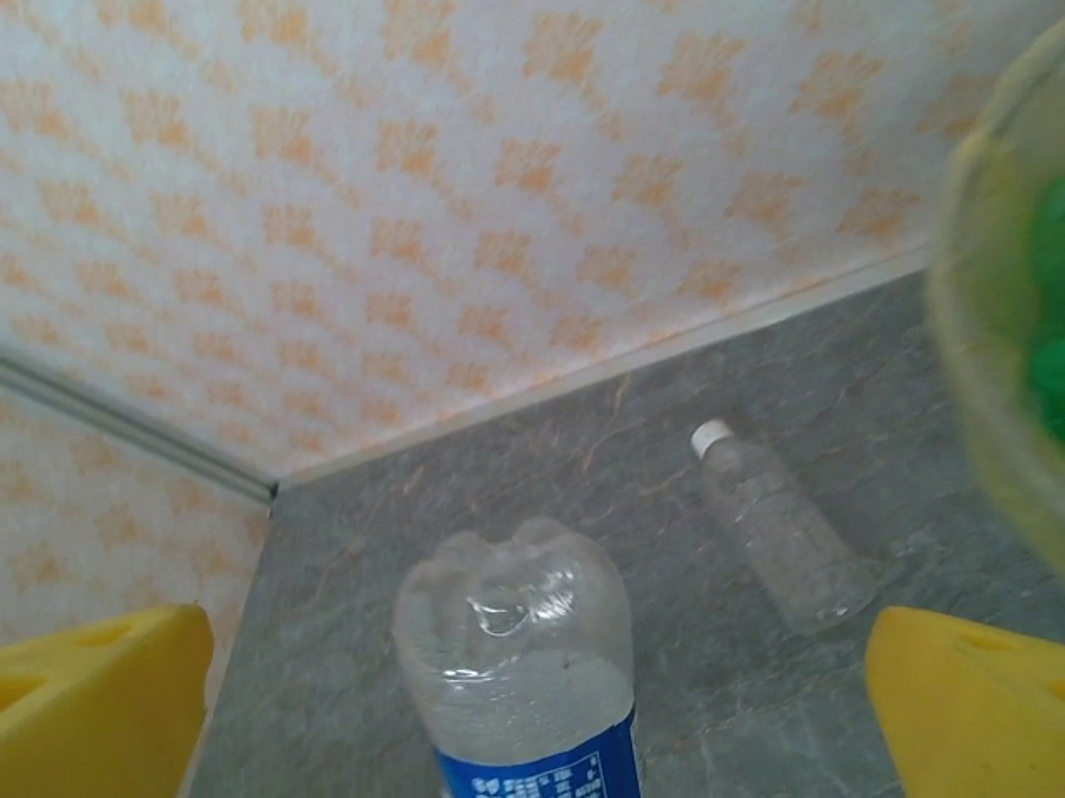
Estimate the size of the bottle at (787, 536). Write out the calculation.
Physical size ≈ 16.4 cm
Opposite edges: (710, 422), (842, 619)
Apparent size = sqrt((842 - 710)^2 + (619 - 422)^2) = 237 px
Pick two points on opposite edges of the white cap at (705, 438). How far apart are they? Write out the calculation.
Physical size ≈ 3.2 cm
Opposite edges: (692, 448), (726, 424)
Apparent size = sqrt((726 - 692)^2 + (448 - 424)^2) = 42 px
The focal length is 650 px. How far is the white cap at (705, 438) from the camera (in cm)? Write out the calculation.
Distance from the camera = focal length * physical size / apparent size = 650 * 3.2 / 42 = 49.5 cm
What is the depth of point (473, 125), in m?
0.480
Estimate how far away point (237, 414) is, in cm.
82.5
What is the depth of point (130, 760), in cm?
7.5
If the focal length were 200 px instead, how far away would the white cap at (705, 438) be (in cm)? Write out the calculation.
Distance from the camera = focal length * physical size / apparent size = 200 * 3.2 / 42 = 15.2 cm
